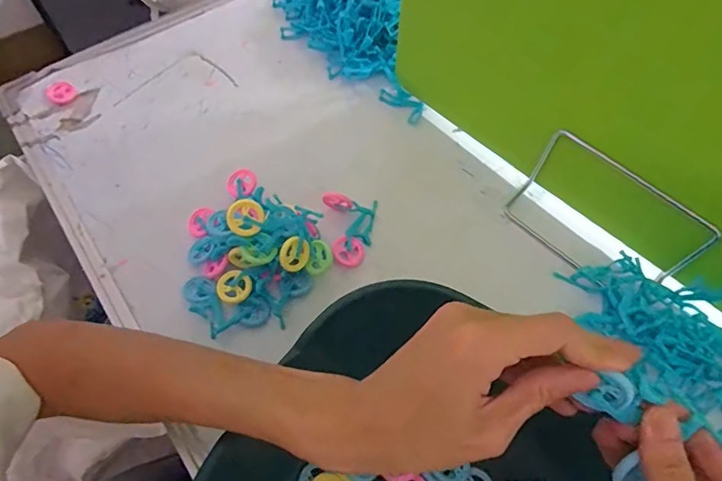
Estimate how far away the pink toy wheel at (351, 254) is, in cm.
44.0
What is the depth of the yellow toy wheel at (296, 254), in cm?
40.1
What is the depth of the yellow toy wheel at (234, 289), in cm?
41.1
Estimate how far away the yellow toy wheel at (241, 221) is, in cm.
39.1
